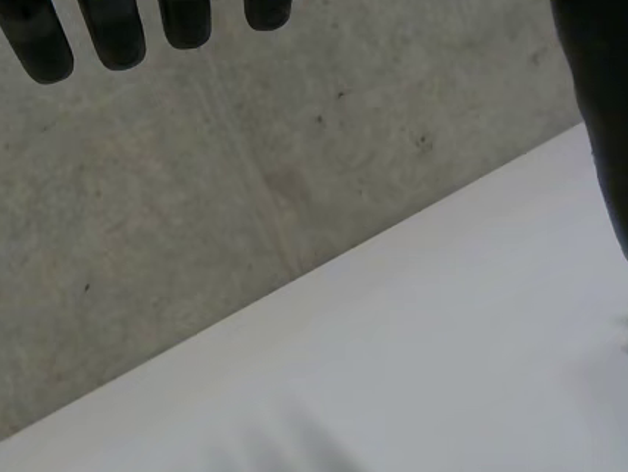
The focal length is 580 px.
Input: Depth-wise, pixel (166, 131) or pixel (118, 453): which comes first?
Output: Pixel (118, 453).
Input: Looking at this photo, what's the depth of pixel (443, 371) (inches)?
Output: 13.0 in.
Input: How far away from the viewer does pixel (522, 443) sit (inches)?
Output: 9.8 in.
Input: Estimate how far from the lens pixel (527, 297) is. [inches]
Output: 14.6 in.
Input: From where this photo was taken, how far away is pixel (81, 378) (inches)?
Output: 23.3 in.
Input: Estimate the camera's range to pixel (422, 94). [inches]
Output: 27.8 in.
Input: How far is pixel (118, 453) from pixel (527, 297) (inches)?
Output: 12.1 in.
